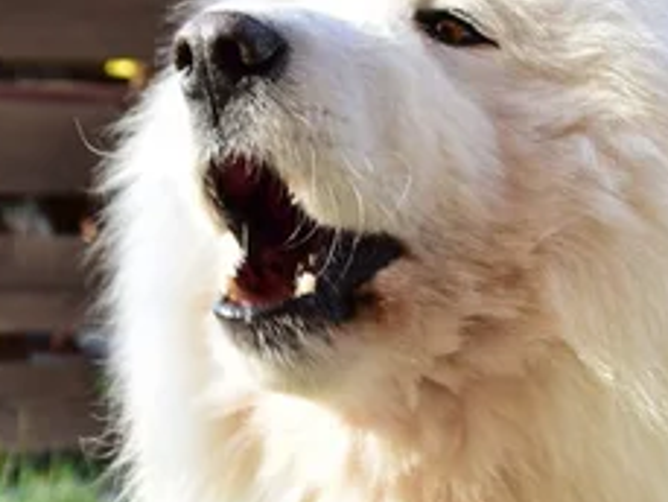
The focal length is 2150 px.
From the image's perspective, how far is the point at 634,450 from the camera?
216 centimetres

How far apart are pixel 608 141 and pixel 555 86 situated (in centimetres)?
9

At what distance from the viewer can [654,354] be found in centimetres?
214

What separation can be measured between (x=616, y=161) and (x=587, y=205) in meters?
0.06

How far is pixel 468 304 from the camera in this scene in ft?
7.17

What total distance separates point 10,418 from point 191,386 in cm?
304

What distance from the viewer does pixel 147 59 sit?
546 cm

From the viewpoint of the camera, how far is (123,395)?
264 centimetres

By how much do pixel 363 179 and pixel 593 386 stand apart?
32 centimetres

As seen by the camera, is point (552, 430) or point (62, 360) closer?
point (552, 430)

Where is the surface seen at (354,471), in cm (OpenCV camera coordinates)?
(2, 23, 226)

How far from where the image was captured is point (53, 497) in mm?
4903

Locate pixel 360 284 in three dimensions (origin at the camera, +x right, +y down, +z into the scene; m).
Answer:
(0.03, 0.03, 2.21)

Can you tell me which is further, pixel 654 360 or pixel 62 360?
pixel 62 360

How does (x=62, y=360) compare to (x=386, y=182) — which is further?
(x=62, y=360)

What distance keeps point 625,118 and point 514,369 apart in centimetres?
28

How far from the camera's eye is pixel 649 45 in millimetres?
2202

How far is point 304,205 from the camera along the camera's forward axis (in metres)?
2.17

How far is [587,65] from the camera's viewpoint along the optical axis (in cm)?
222

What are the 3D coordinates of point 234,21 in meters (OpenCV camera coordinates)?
(-0.10, -0.22, 2.09)
